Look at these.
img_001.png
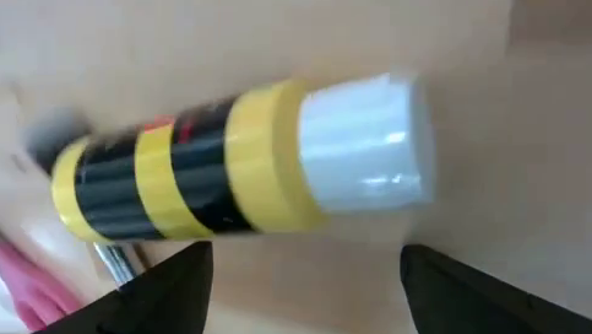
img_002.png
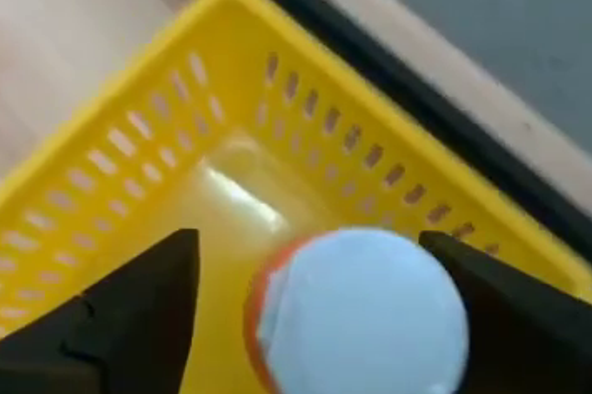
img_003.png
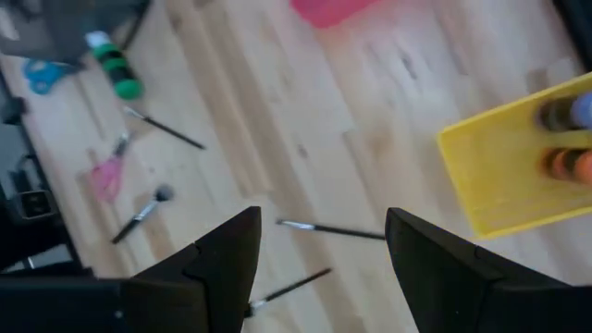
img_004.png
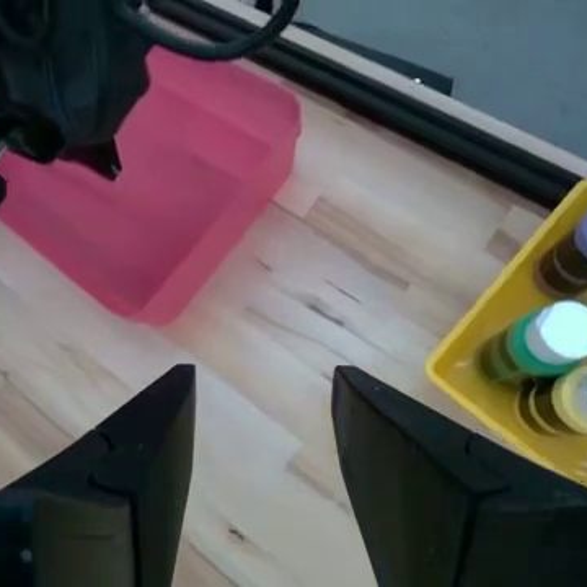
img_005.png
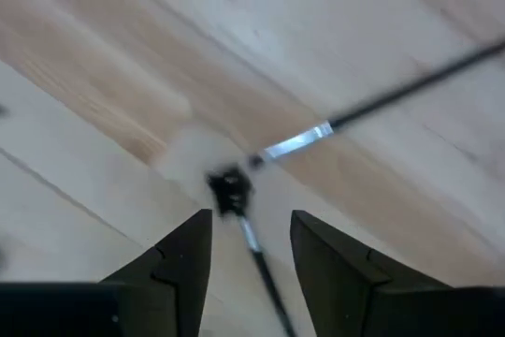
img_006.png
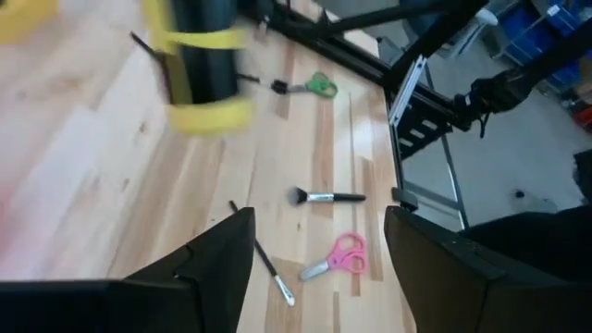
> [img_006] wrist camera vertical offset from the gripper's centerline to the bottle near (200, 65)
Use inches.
2.1 inches up
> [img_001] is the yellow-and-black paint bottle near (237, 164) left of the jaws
Yep
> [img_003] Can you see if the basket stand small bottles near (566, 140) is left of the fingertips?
Nope
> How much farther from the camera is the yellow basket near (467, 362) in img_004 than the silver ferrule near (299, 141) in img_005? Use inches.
6.4 inches
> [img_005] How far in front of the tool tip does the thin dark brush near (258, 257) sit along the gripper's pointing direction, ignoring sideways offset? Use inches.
Approximately 2.2 inches
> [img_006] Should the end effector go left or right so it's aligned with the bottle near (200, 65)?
Left
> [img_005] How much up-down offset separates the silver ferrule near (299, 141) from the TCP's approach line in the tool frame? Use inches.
0.4 inches up
